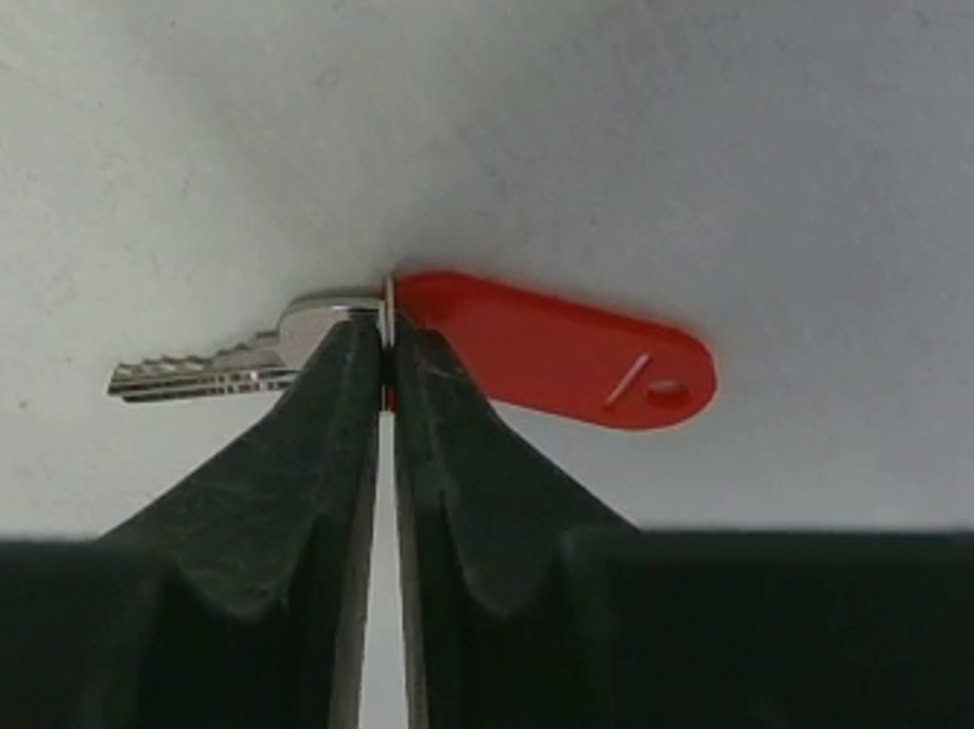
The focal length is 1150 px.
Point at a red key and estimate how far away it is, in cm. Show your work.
Position in the image: (540, 351)
Endpoints: (406, 317), (714, 396)
Apparent size = √((714 - 406)² + (396 - 317)²) = 318 px
True size ≈ 4.5 cm
Distance from the camera = focal length · true size / apparent size = 1150 · 4.5 / 318 = 16.3 cm
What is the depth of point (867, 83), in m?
0.123
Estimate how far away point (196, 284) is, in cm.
15.9
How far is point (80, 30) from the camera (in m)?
0.128
